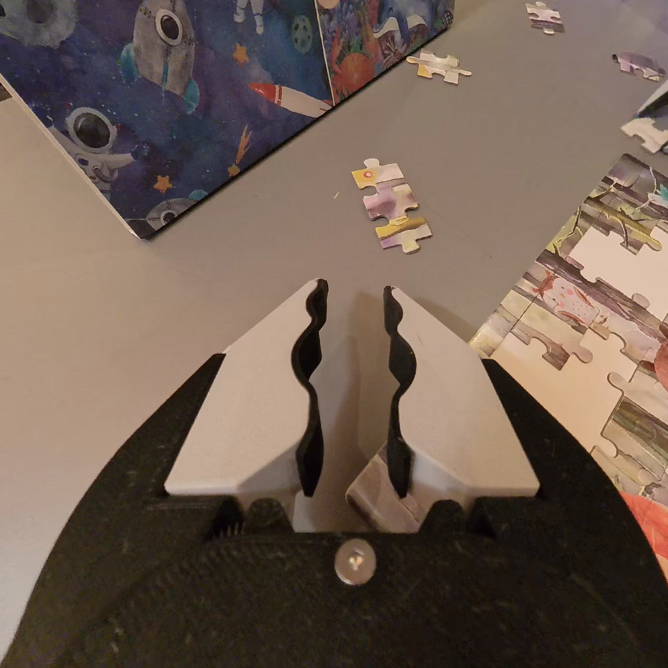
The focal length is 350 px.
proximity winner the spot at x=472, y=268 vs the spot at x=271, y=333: spot at x=271, y=333
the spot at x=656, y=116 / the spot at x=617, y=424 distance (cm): 26
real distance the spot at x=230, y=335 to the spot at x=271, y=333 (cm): 7
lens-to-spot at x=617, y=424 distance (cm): 16
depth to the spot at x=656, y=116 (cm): 25
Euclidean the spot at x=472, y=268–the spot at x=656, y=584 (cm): 16
